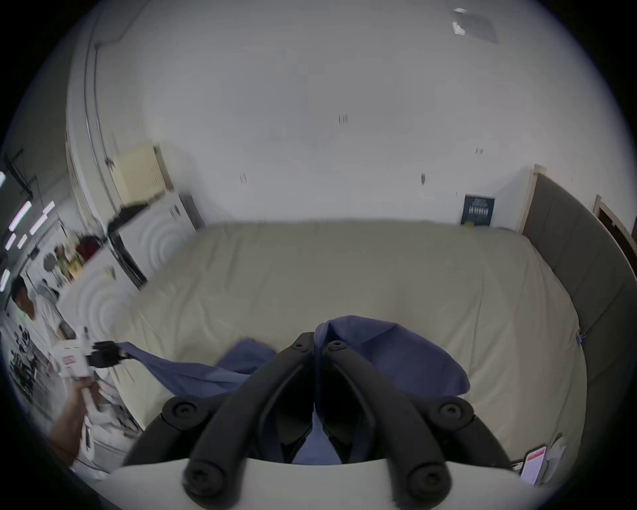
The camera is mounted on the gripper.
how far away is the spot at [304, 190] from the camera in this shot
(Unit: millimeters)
About 966 millimeters
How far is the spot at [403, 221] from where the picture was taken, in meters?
About 0.816 meters
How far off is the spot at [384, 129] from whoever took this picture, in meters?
About 0.657 meters
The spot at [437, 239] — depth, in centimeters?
About 66.4 centimeters
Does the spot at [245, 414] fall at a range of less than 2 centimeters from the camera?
No
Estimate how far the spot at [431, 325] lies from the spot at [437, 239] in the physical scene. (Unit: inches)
About 16.0 inches
